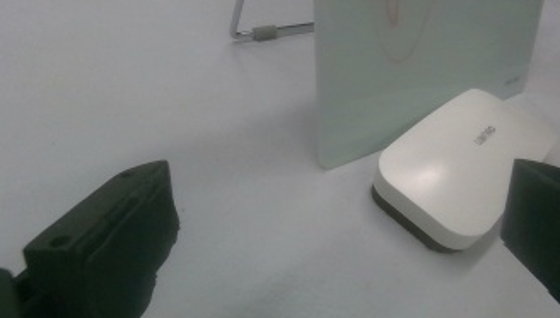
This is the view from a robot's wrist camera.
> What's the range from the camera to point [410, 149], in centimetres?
18.9cm
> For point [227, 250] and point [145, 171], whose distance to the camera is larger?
point [227, 250]
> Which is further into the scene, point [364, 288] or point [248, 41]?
point [248, 41]
